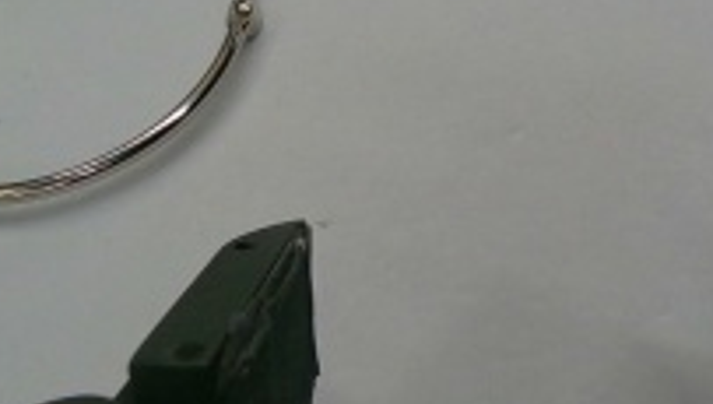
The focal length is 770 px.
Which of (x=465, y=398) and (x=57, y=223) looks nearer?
(x=465, y=398)

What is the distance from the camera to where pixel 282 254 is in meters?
0.090

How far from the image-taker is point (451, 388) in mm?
122

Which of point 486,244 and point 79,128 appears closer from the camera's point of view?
point 486,244

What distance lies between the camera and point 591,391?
116mm

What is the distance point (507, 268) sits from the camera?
131mm

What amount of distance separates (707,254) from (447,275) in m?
0.045

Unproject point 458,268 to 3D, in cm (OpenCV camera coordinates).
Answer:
(1.8, 1.2, 13.3)

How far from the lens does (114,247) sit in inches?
5.94

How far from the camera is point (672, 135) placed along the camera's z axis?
140 mm

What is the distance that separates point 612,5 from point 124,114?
4.20 inches

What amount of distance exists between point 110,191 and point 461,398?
8.2 cm

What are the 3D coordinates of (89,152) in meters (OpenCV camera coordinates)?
(-0.054, -0.010, 0.166)

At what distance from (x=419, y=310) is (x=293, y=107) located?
0.055 m

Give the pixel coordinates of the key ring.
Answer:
(79, 57)

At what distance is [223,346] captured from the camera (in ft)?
0.233

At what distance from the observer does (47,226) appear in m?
0.157
